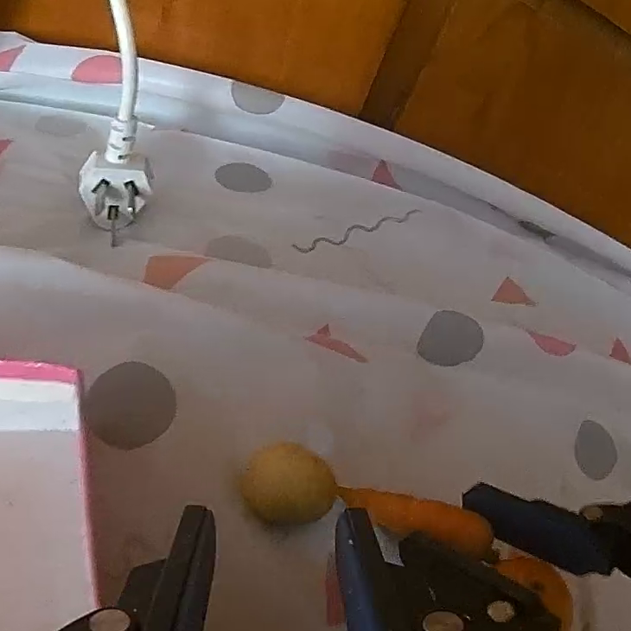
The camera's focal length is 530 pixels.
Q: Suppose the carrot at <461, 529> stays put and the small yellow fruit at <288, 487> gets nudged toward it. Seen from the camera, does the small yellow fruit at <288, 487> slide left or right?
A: Right.
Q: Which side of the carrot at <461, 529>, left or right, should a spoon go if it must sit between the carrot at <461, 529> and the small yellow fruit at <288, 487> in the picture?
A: Left.
